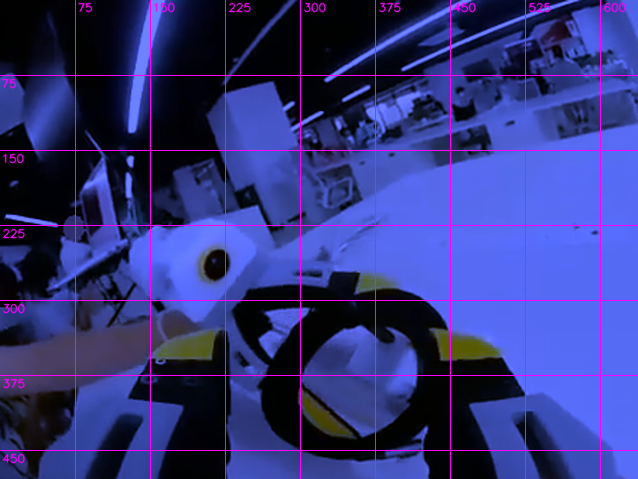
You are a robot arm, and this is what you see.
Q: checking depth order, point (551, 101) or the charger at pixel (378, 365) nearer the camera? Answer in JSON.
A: {"value": "charger at pixel (378, 365)"}
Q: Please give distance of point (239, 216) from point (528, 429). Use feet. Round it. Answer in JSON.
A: {"value_ft": 7}
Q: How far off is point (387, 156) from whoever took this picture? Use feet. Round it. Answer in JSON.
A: {"value_ft": 9}
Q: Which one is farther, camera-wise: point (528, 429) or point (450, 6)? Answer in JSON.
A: {"value": "point (450, 6)"}
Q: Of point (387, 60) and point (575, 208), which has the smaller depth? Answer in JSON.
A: {"value": "point (575, 208)"}
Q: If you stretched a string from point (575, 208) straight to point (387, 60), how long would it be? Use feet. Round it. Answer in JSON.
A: {"value_ft": 18}
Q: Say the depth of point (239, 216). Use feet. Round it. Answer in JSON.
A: {"value_ft": 7}
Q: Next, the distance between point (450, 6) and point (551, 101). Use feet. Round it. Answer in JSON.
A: {"value_ft": 9}
